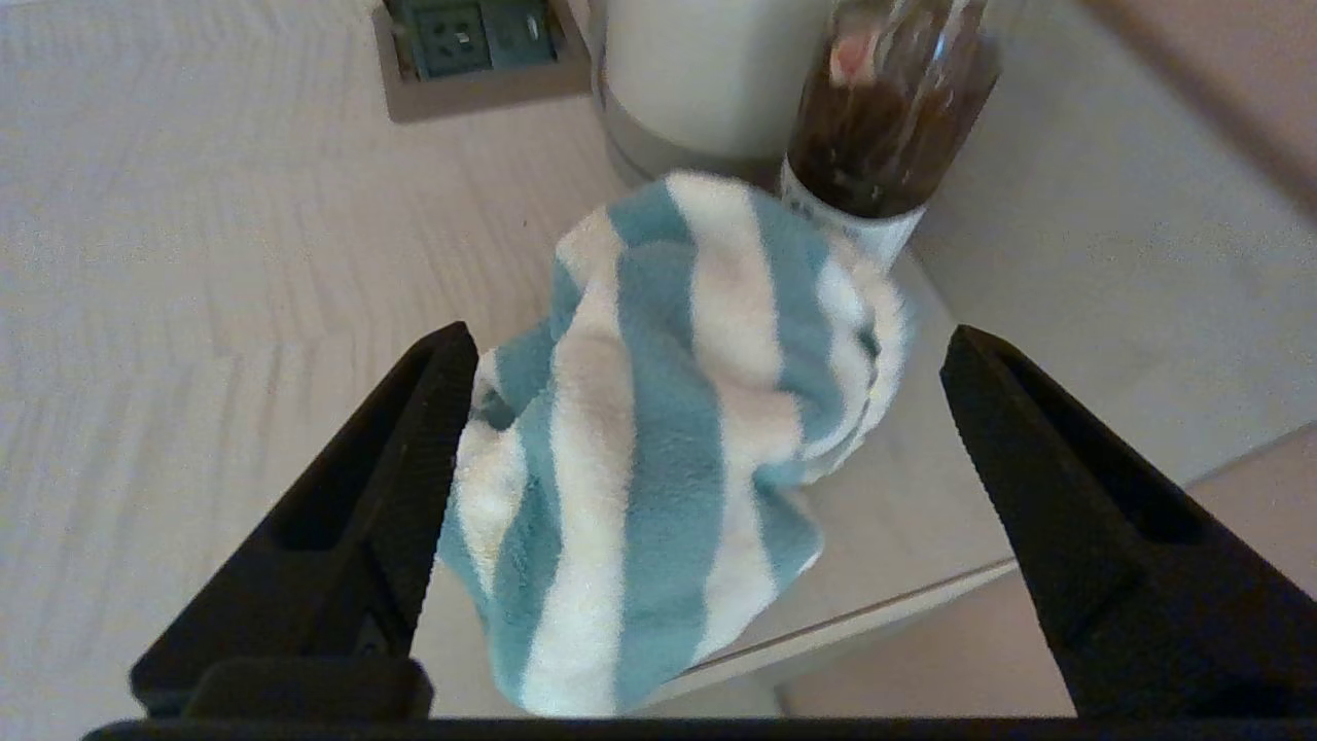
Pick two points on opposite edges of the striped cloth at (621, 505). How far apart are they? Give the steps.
Real size ~ 19.5 cm
Endpoints: (508, 697), (793, 214)
Apparent size = sqrt((793 - 508)**2 + (697 - 214)**2) = 561 px
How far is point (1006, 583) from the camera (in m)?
0.281
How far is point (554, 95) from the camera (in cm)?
40.9
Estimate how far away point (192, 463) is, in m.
0.290
